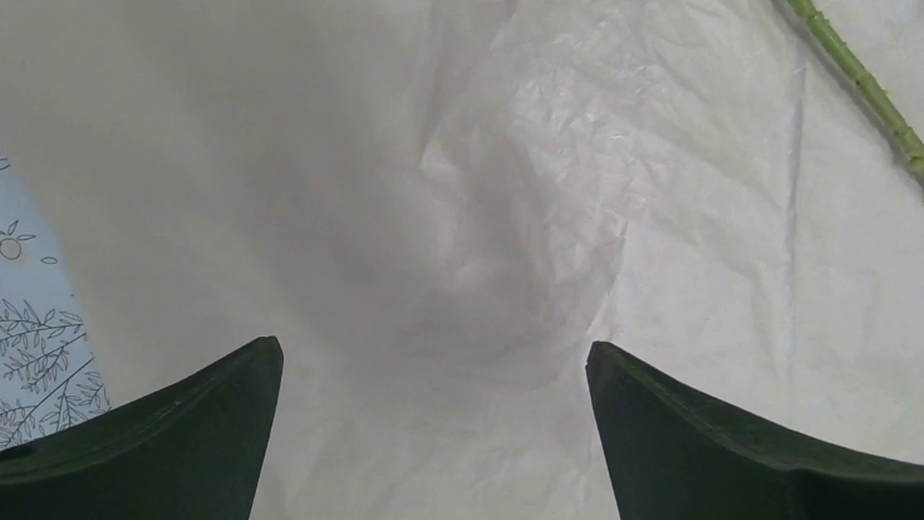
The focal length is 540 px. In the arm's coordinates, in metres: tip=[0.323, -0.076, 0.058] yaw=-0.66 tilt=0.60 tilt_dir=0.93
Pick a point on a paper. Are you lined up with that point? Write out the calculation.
Paper: at (440, 175)
Going straight down, the gripper lands at: (439, 298)
Gap right in the picture ~ 0.000 m
Gap up in the picture ~ 0.043 m
Picture right, in the arm's axes = (cos(yaw), sin(yaw)) = (cos(-0.66), sin(-0.66)) = (0.790, -0.613)
Picture up, in the arm's axes = (-sin(yaw), cos(yaw)) = (0.613, 0.790)
Move = gap right * picture right + gap up * picture up = 0.000 * (0.790, -0.613) + 0.043 * (0.613, 0.790) = (0.026, 0.034) m
New position = tip + move = (0.323, -0.076) + (0.026, 0.034) = (0.349, -0.042) m
Distance to move = sqrt(0.026**2 + 0.034**2) = 0.043 m
Lined up (within 0.02 m)? 0.043 >= 0.02, so no
